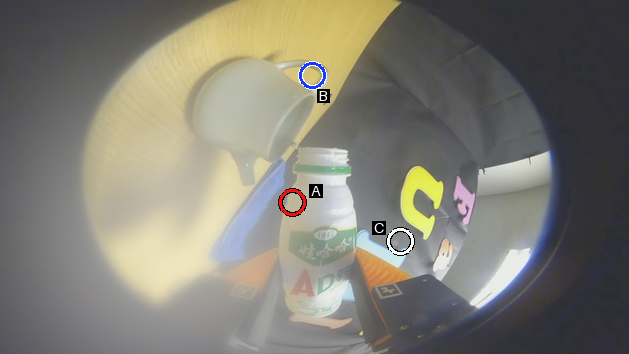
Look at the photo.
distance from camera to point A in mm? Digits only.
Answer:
95
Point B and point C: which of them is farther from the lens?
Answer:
point C
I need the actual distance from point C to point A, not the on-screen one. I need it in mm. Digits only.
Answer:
603
